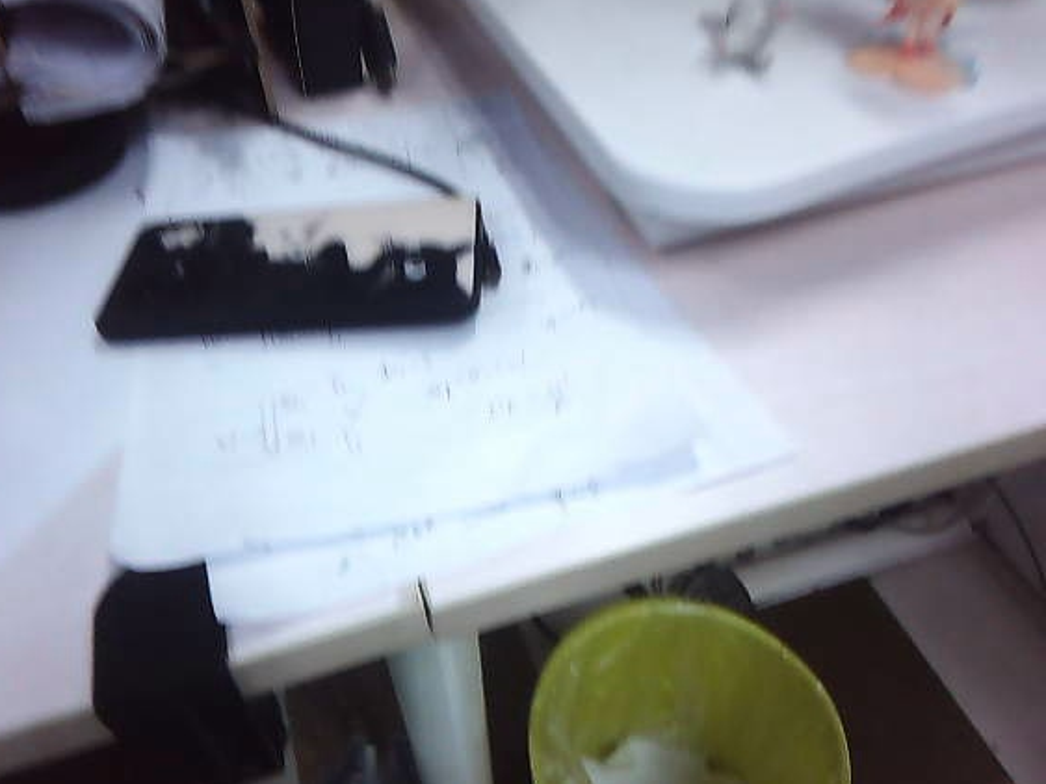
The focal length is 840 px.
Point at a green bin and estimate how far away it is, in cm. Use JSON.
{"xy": [688, 740], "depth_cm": 84.2}
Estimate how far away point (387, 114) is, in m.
0.496
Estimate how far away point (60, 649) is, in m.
0.270
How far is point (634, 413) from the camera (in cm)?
32.3
